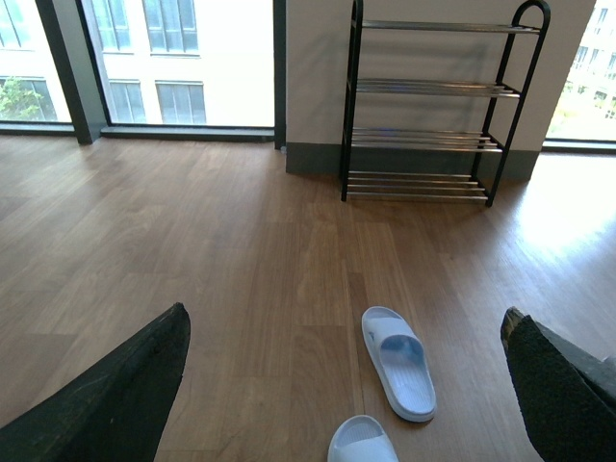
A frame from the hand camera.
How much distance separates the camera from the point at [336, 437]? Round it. About 58 centimeters
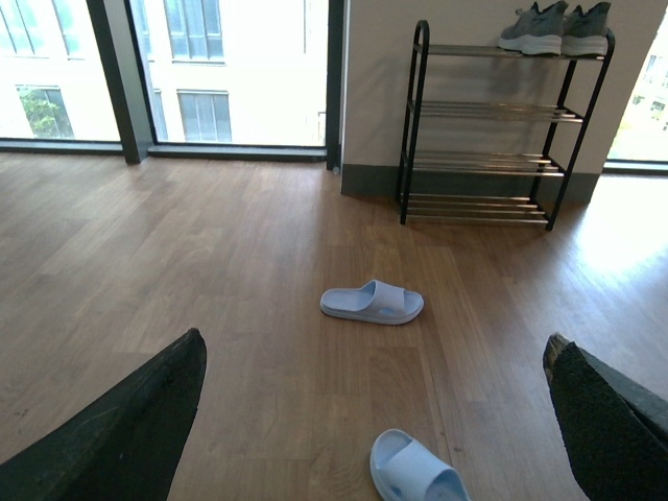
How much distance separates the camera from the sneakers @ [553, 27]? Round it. About 100 centimeters
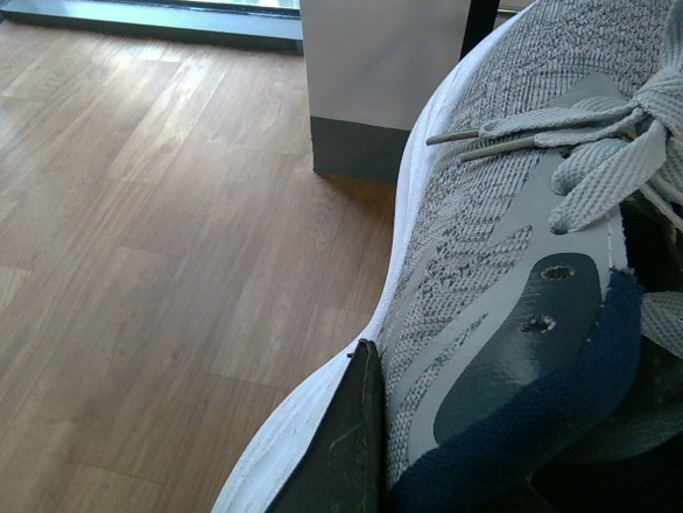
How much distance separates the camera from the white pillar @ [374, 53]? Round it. About 61 centimeters
